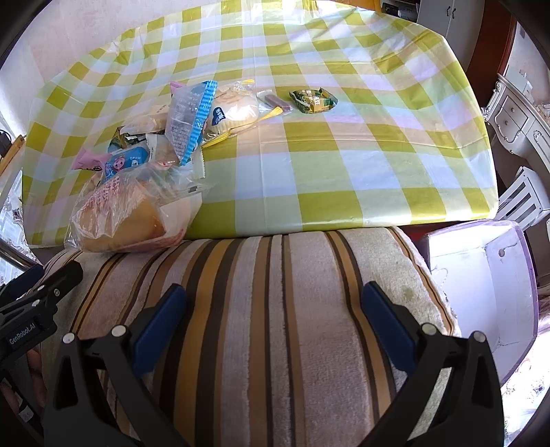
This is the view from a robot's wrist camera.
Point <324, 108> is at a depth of 24.6 cm.
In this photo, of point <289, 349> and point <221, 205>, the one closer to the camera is point <289, 349>.
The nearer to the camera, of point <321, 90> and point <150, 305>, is point <150, 305>.
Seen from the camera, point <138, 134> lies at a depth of 18.5 cm.
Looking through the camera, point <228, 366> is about 7.6 cm away.
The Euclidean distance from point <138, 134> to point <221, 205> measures 13.3 cm.
